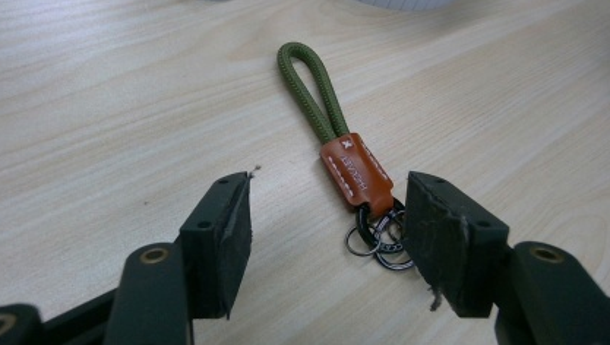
what's the gap in depth from the leather tag at (356, 173) to the spot at (195, 21)
1: 0.1in
2: 0.3in
3: 1.3in
4: 0.6in
-> 3
Does the spot at (32, 281) fall at a range of less than 9in from the camera?
1: No
2: Yes
-> 2
Looking at this photo, what's the depth of the spot at (57, 34)?
1: 6.1in
2: 11.6in
-> 1
From the camera's point of view, is the spot at (170, 94) or the spot at (269, 28) farther away?
1: the spot at (269, 28)
2: the spot at (170, 94)
-> 1
